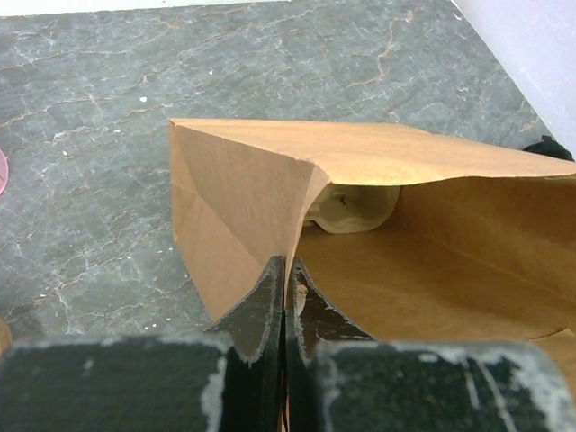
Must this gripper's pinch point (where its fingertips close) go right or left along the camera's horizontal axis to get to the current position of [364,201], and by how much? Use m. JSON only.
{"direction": "right", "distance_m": 0.071}

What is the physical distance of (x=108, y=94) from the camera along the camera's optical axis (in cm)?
45.7

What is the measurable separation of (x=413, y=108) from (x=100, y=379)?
2.060 feet

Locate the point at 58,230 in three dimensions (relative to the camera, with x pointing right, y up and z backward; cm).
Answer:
(-22.4, -1.5, -37.9)

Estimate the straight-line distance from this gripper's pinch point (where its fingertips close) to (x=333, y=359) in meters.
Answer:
0.12

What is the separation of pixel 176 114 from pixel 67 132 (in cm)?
12.1

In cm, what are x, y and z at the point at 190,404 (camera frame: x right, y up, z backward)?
(-0.8, -1.5, -3.0)

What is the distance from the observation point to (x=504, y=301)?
0.22 metres

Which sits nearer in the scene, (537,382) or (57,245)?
(537,382)

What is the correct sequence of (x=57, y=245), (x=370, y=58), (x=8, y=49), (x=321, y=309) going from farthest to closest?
(x=370, y=58)
(x=8, y=49)
(x=57, y=245)
(x=321, y=309)

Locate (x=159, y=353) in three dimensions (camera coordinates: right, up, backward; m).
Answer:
(-0.011, -0.012, -0.033)

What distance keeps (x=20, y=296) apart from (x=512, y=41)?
2.820 feet

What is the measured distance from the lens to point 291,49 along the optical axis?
0.57 m

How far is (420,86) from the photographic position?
0.62 meters

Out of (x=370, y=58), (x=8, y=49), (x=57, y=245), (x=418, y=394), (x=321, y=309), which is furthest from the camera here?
(x=370, y=58)

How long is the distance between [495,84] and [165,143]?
582mm

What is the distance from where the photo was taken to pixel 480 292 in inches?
9.11

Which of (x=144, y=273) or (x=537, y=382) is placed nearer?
(x=537, y=382)

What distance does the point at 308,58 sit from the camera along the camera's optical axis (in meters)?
0.58

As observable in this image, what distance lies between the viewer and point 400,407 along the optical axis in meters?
0.03

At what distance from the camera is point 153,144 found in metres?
0.45

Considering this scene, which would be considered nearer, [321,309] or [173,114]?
[321,309]

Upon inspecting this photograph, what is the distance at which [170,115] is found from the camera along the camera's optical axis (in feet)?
1.54

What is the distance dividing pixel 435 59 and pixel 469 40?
4.74 inches

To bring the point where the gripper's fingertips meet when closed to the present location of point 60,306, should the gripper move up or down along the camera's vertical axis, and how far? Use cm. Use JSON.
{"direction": "down", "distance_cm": 6.3}

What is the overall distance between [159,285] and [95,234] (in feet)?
0.27

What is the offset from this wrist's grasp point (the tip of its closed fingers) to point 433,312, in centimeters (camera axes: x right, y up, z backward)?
(8.4, -3.6, -7.1)
